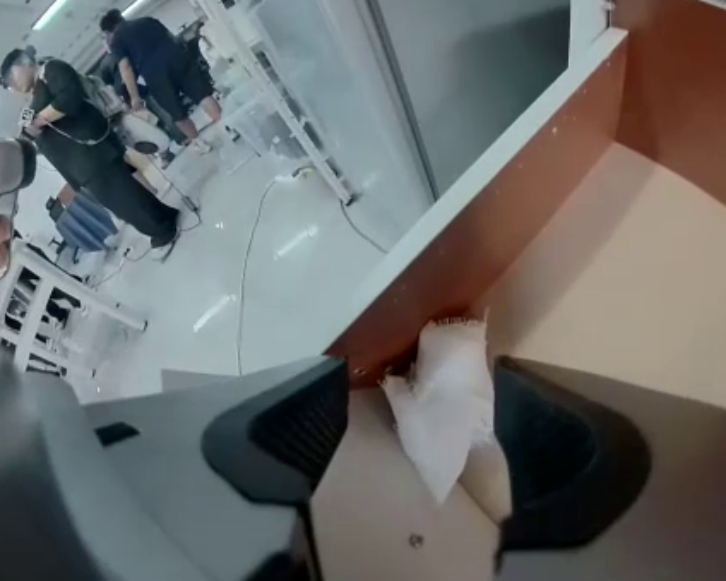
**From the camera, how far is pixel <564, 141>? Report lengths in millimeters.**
93 mm.

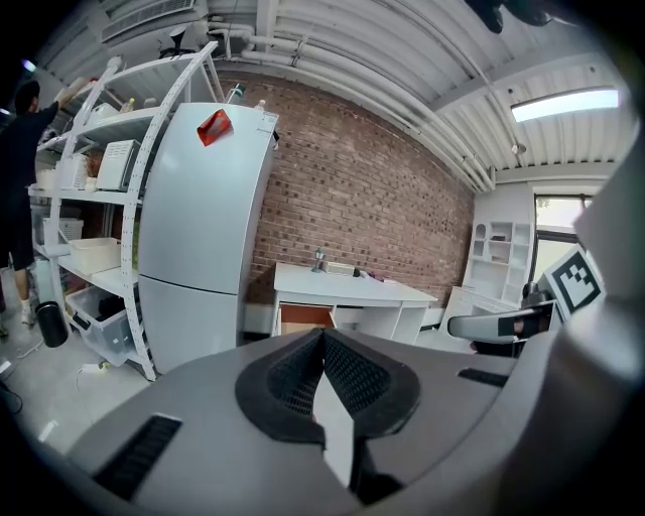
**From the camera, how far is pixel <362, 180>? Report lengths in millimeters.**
1386 mm.

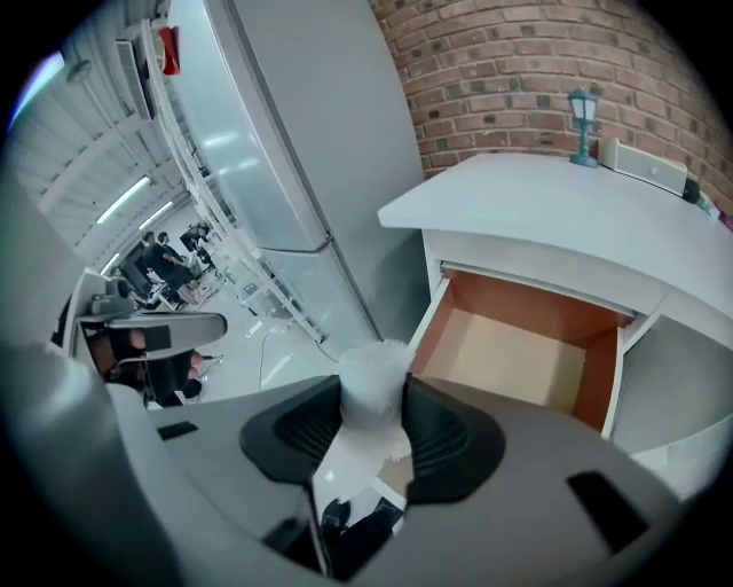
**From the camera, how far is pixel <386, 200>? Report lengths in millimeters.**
433 mm.

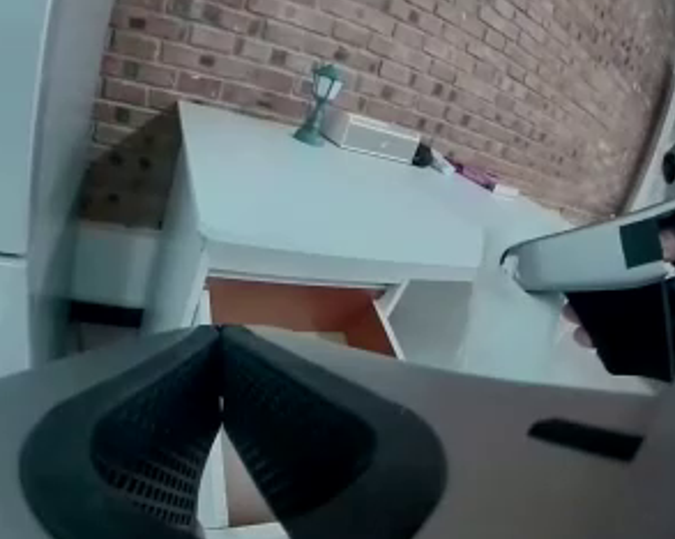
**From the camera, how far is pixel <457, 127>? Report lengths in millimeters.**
1225 mm.

